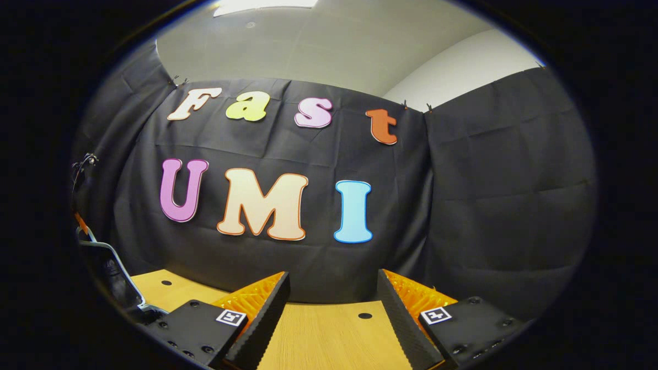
closer to viewer pixel (309,164) vs pixel (408,82): pixel (309,164)
est. distance pixel (470,258) to pixel (412,114): 107.0 cm
depth to pixel (426,142): 100.1 cm
pixel (412,114) distance from viewpoint: 105.6 cm
pixel (346,84) depth estimate: 224.3 cm
